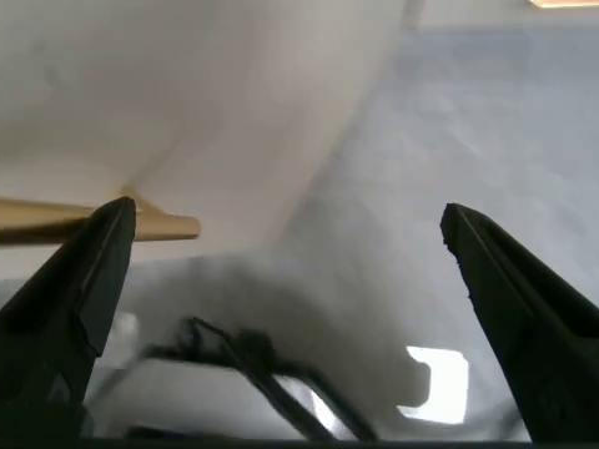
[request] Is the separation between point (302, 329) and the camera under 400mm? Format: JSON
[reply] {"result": false}
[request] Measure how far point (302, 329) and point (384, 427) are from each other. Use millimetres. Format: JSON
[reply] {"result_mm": 228}
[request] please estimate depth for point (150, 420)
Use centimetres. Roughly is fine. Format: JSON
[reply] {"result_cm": 53}
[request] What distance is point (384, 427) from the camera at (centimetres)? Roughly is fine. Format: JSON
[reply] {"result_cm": 75}
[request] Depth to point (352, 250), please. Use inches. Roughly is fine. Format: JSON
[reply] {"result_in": 30}
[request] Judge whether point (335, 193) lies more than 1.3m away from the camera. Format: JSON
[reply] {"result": false}
